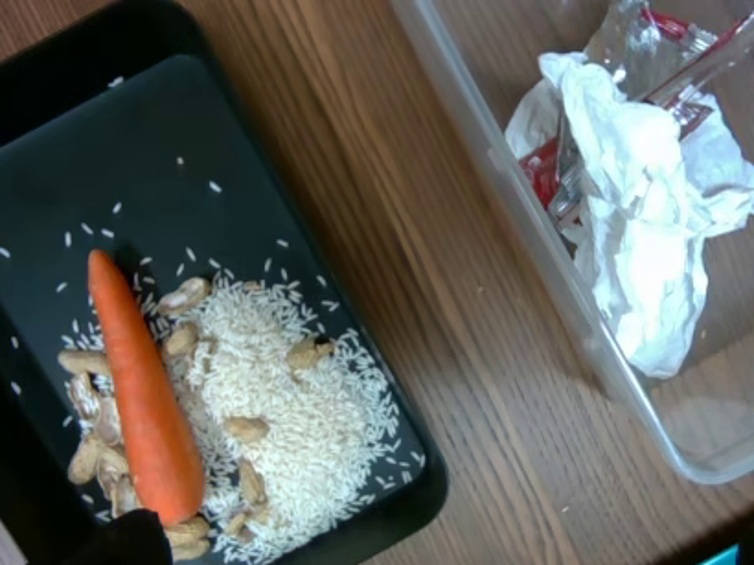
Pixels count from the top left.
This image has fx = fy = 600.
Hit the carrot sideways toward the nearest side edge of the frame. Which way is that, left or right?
left

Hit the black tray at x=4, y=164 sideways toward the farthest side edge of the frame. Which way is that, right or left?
right

